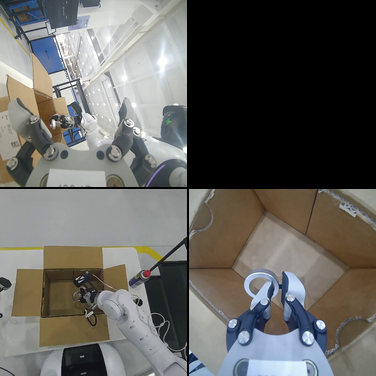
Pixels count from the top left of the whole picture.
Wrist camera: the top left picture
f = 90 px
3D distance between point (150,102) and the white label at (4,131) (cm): 578
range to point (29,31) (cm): 249
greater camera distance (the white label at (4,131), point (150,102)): point (150,102)
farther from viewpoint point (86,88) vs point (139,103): point (86,88)
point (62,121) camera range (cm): 42
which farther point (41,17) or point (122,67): point (122,67)
